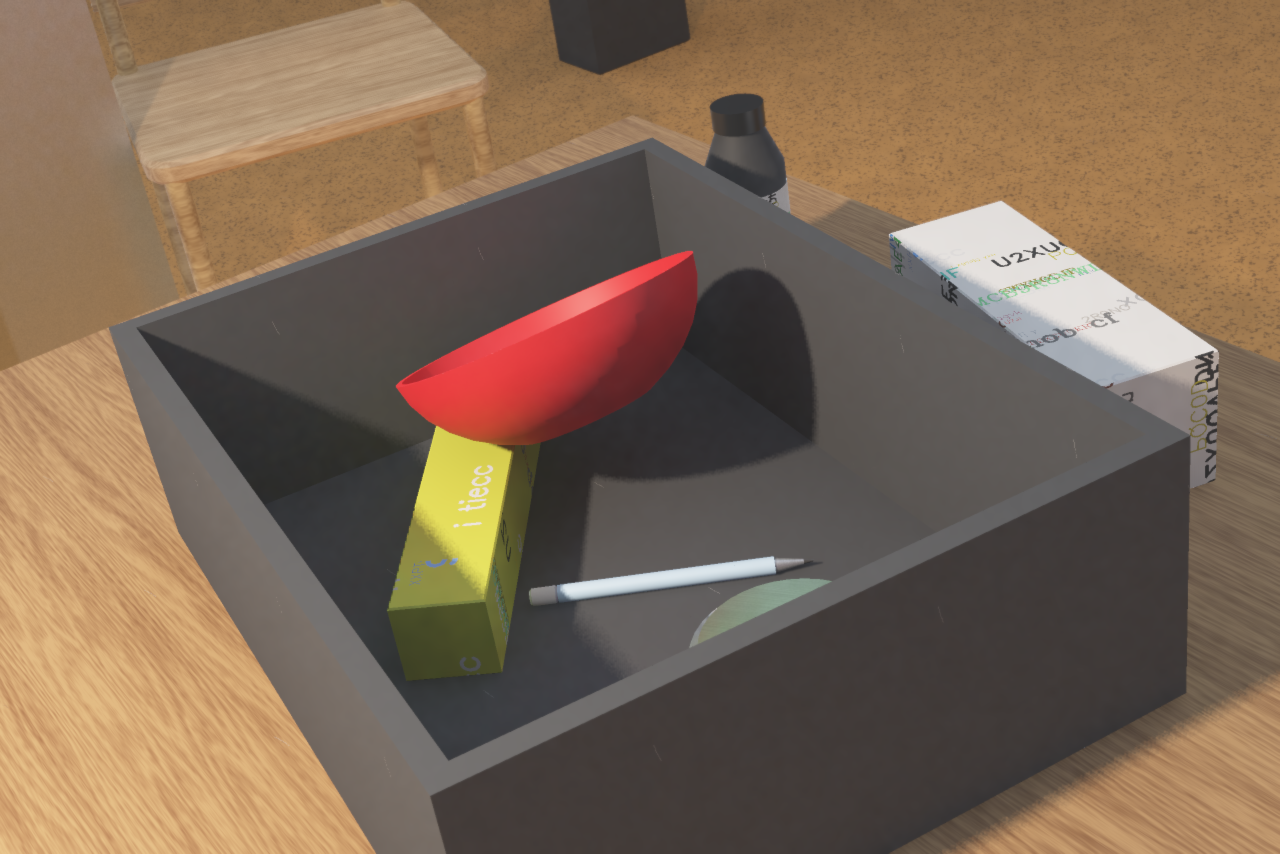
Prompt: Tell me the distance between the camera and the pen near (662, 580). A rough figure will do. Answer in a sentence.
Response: The range from the camera to the pen near (662, 580) is 795 mm.

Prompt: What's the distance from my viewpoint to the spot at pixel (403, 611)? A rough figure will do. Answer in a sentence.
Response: In this image, the depth of the spot at pixel (403, 611) is roughly 749 mm.

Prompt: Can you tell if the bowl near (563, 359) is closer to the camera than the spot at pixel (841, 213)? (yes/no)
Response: yes

